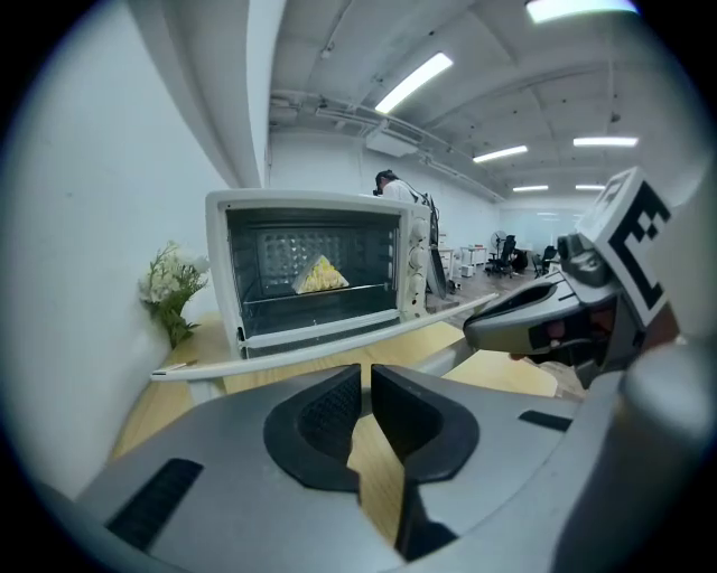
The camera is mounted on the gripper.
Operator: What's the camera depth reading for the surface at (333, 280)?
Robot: Around 0.32 metres
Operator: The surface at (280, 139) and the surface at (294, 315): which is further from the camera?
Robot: The surface at (280, 139)
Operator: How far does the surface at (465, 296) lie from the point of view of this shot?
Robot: Around 2.72 metres
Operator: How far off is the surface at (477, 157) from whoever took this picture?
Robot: Around 2.79 metres
